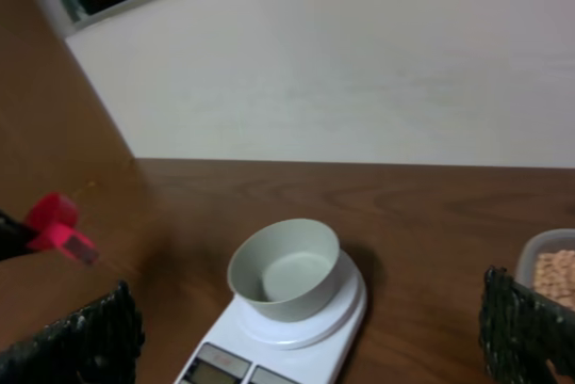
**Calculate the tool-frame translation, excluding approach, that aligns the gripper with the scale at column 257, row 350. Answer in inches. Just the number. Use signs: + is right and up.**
(-1.9, -8.8)

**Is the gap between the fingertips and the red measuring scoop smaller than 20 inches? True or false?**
true

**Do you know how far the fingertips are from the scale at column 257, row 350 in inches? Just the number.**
11.4

